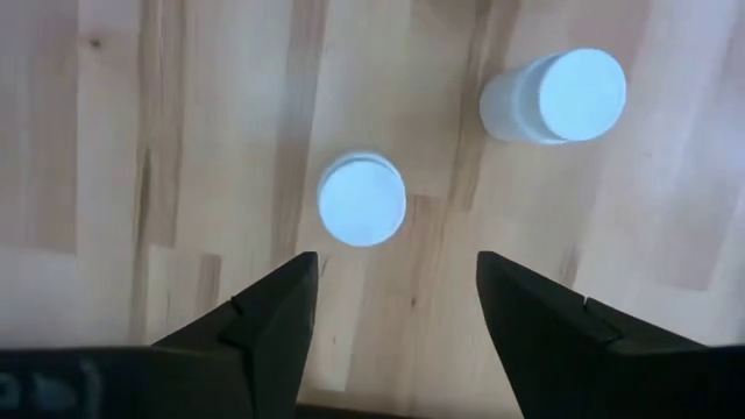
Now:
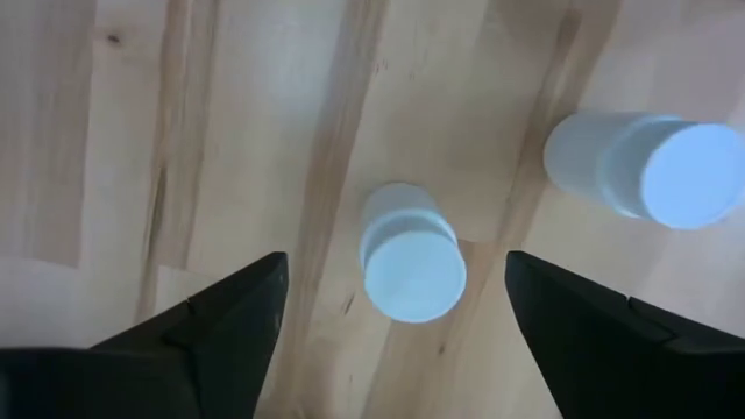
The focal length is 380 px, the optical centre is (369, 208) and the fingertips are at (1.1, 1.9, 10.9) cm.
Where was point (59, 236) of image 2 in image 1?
[56, 227]
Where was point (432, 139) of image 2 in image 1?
[382, 107]
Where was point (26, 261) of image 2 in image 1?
[25, 252]
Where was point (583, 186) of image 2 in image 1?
[506, 126]
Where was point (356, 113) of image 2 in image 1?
[313, 90]
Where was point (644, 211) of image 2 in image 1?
[548, 130]
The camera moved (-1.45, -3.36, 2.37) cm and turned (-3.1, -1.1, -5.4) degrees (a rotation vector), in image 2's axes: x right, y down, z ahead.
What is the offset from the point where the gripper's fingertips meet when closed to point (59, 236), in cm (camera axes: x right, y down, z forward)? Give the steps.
Match in image 1: (56, 227)
Lens distortion: small
Corrected for the turn = (56, 227) rotated by (3.1, 1.1, 5.4) degrees = (68, 178)
Parallax in y = 178 - 236 = -58 px
Pixels from centre = 178 - 208 = -30 px
Depth = (focal length * move down - pixels from centre * move ahead) / parallax = (380 * (-3.36) - (-30) * 2.37) / (-58) = (-1276.8 - (-71.1)) / (-58) = -1205.7 / (-58) = 20.8 cm
Right of the camera: about -17.1 cm
Down from the camera: about 1.6 cm
Offset = (right, down, depth) - fingertips = (-17.1, 1.6, 20.8) - (1.1, 1.9, 10.9) = (-18.2, -0.3, 9.9) cm
If I closed now, would that point be between the fingertips? no
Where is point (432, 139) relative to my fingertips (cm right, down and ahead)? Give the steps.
Match in image 1: (382, 107)
Lens distortion: small
Corrected for the turn = (382, 107) rotated by (3.1, 1.1, 5.4) degrees = (400, 87)
Parallax in y = 87 - 139 = -52 px
Pixels from centre = 87 - 208 = -121 px
Depth = (focal length * move down - pixels from centre * move ahead) / parallax = (380 * (-3.36) - (-121) * 2.37) / (-52) = (-1276.8 - (-286.77)) / (-52) = -990.03 / (-52) = 19.0 cm
Right of the camera = (x - centre x) * depth / focal length = (432 - 369) * 19.0 / 380 = 3.1 cm
Down from the camera = (y - centre y) * depth / focal length = (139 - 208) * 19.0 / 380 = -3.5 cm
Offset = (right, down, depth) - fingertips = (3.1, -3.5, 19.0) - (1.1, 1.9, 10.9) = (2.0, -5.4, 8.1) cm
If I closed now, would that point be between the fingertips? no
